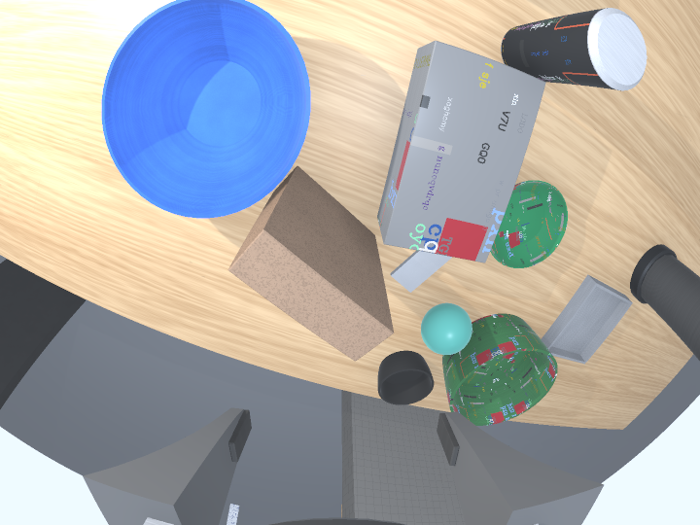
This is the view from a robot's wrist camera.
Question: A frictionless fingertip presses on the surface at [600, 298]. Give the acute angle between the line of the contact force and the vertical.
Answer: about 0°

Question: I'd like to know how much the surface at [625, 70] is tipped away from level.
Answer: about 0°

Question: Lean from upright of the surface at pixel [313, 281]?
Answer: about 90°

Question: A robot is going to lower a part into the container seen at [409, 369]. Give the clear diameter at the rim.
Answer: about 6cm

